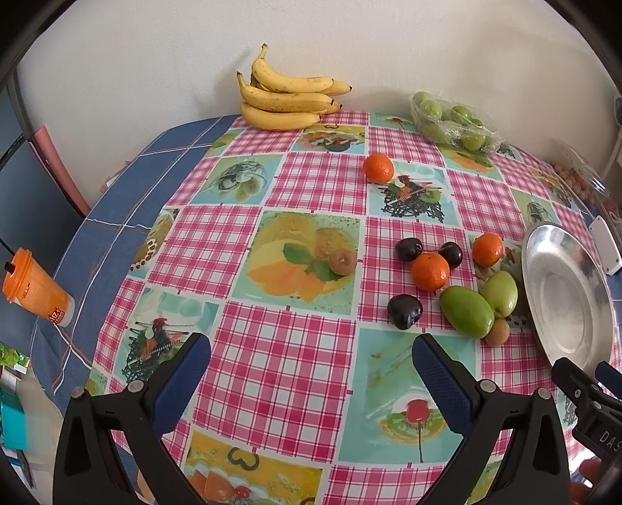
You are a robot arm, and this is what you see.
Question: As seen in the photo, which lies farther from the camera: the checked tablecloth near (279, 349) or the spot at pixel (419, 146)?
[A] the checked tablecloth near (279, 349)
[B] the spot at pixel (419, 146)
Answer: B

Question: As seen in the photo, which lies farther from the camera: the spot at pixel (465, 331) or the spot at pixel (424, 223)?
[A] the spot at pixel (424, 223)
[B] the spot at pixel (465, 331)
Answer: A

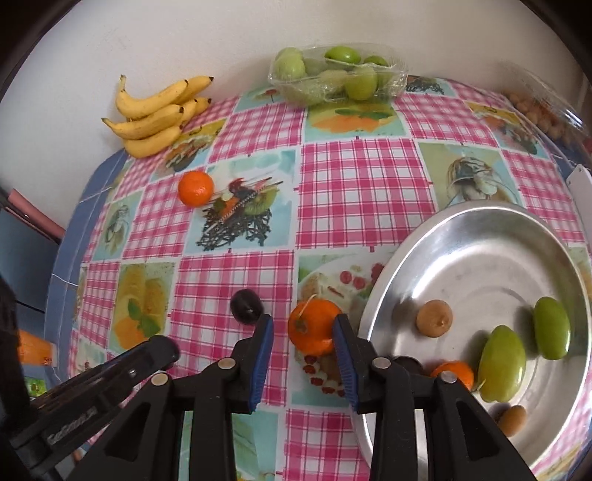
Question: As seen in the photo, which lies farther from the camera: the fruit punnet near (339, 76) or the tangerine near (315, 326)?
[A] the fruit punnet
[B] the tangerine
Answer: A

Question: As seen in the photo, which lies farther from the camera: the spot at pixel (441, 202) or the spot at pixel (160, 168)?
[A] the spot at pixel (160, 168)
[B] the spot at pixel (441, 202)
Answer: A

